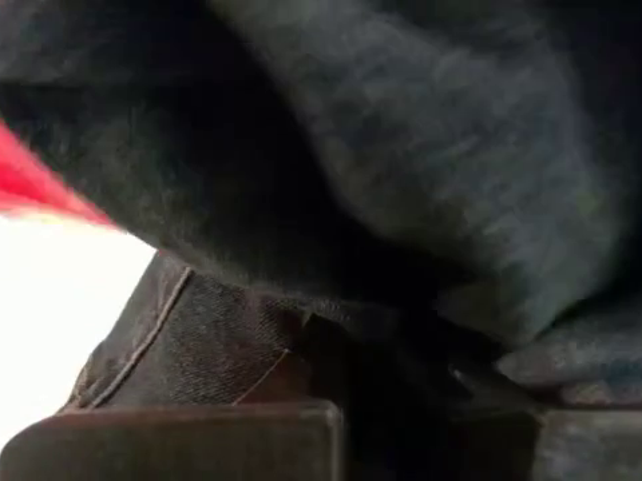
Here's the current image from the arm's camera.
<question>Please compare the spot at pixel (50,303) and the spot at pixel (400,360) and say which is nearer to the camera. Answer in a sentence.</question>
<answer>That would be the spot at pixel (400,360).</answer>
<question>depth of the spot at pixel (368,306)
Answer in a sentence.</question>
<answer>It's 7.8 cm away.</answer>
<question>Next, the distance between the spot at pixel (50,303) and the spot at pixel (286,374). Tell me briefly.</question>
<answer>Looks like 47.7 cm.</answer>
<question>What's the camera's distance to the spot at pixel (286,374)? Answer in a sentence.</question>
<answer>That's 6.7 cm.</answer>
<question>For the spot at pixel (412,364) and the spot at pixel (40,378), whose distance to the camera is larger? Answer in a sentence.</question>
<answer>The spot at pixel (40,378) is the more distant one.</answer>
